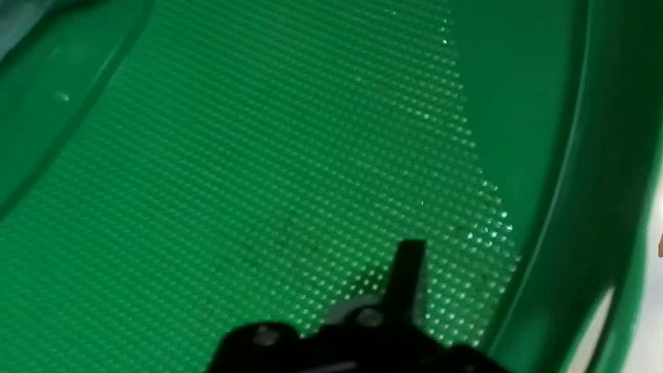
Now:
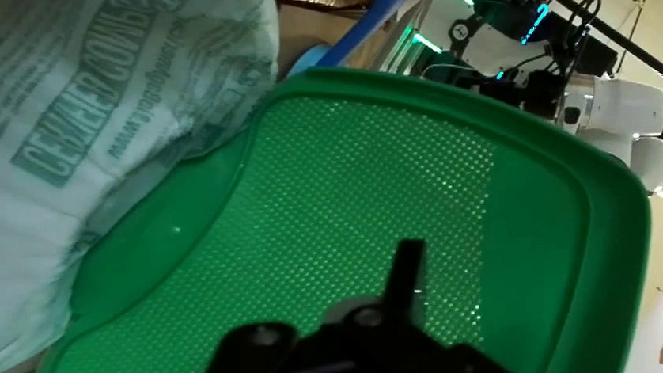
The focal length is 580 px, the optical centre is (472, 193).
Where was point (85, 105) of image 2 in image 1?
out of view
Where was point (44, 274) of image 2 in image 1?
out of view
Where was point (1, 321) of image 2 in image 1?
out of view
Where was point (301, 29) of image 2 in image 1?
out of view
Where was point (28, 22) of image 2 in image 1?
out of view
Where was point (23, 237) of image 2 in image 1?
out of view
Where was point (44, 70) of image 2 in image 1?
out of view
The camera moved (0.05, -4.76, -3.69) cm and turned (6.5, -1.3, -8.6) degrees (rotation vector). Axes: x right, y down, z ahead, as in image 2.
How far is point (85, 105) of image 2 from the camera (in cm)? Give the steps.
Match in image 1: out of view, so can't triangulate
Depth ≈ 21.6 cm
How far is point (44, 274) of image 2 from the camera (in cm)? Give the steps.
Match in image 1: out of view, so can't triangulate
Depth ≈ 22.5 cm
